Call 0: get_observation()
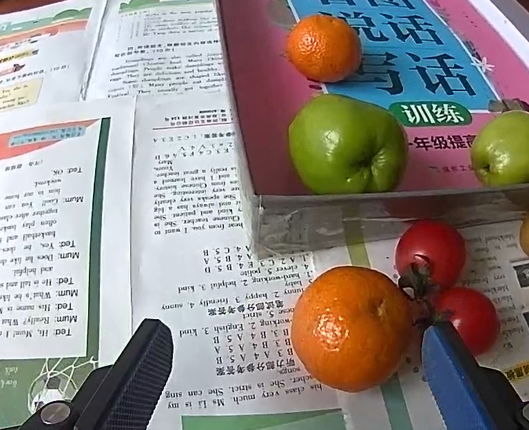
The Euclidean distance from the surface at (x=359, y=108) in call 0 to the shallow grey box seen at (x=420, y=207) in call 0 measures 44 millimeters.
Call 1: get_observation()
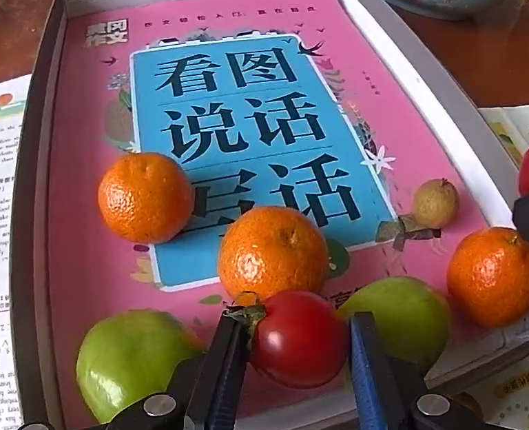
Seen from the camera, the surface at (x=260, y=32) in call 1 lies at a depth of 276 millimeters.
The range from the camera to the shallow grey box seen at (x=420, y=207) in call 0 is 153 millimeters.
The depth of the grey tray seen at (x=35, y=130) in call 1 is 189 millimeters.
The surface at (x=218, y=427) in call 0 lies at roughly 134 millimeters from the camera.
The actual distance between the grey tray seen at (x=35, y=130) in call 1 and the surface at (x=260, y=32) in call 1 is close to 165 millimeters.
